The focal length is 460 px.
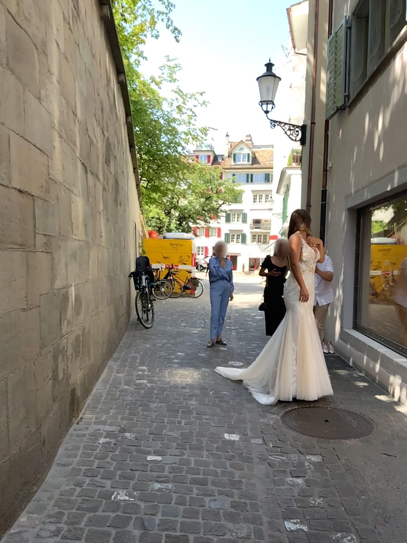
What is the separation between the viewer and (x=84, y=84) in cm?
410

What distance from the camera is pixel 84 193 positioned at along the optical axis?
3971 mm

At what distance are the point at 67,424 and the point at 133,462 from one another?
688mm

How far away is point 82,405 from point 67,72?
8.42 ft

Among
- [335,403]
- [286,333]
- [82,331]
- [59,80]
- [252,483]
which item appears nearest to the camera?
[252,483]

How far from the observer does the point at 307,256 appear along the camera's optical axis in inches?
165

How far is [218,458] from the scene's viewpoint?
2941 mm

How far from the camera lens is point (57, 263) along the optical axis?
2971 millimetres

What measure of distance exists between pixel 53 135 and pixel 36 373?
1458mm

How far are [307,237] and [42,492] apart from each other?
2949 mm

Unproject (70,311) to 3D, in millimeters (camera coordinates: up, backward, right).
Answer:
(-308, -3354, -990)

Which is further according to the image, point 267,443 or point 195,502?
point 267,443

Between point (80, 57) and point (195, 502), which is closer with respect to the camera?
point (195, 502)

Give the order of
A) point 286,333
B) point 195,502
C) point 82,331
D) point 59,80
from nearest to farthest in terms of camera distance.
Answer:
point 195,502 < point 59,80 < point 82,331 < point 286,333

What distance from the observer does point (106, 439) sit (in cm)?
311

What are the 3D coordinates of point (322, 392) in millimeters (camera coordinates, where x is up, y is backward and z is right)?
(-1108, -4121, 1066)

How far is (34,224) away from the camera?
2.49m

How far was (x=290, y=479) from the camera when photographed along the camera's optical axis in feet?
8.87

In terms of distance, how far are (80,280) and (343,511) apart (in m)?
2.51

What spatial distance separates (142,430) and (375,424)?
1.82 m

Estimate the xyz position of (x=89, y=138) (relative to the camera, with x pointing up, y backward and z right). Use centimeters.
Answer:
(124, -427, -108)

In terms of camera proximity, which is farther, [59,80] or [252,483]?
[59,80]

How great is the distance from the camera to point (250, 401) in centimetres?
418
